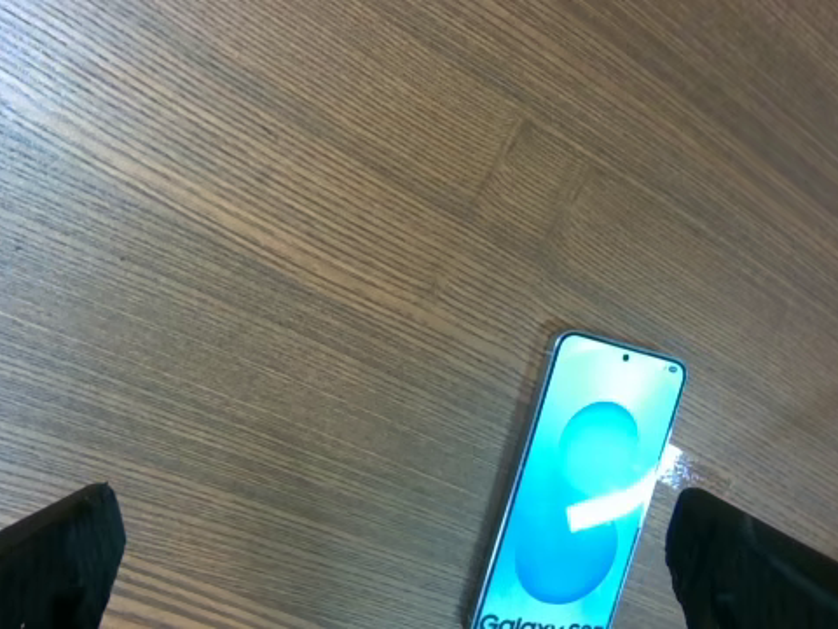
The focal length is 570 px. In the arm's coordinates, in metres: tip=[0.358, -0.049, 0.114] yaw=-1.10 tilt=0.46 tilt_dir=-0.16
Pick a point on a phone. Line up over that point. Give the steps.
Phone: pixel (571, 521)
Going straight down, the gripper lands at: (307, 372)
Offset right in the picture ≈ 0.114 m
Offset up in the picture ≈ -0.071 m
Picture right, in the arm's axes = (cos(yaw), sin(yaw)) = (cos(-1.10), sin(-1.10)) = (0.454, -0.891)
Picture up, in the arm's axes = (-sin(yaw), cos(yaw)) = (0.891, 0.454)
Move = offset right * picture right + offset up * picture up = 0.114 * (0.454, -0.891) + (-0.071) * (0.891, 0.454) = (-0.012, -0.134) m
Goal = tip + move = (0.358, -0.049) + (-0.012, -0.134) = (0.346, -0.183) m
Distance to move = sqrt((-0.012)^2 + (-0.134)^2) = 0.135 m
Lined up already (within 0.02 m)? 0.135 >= 0.02, so no
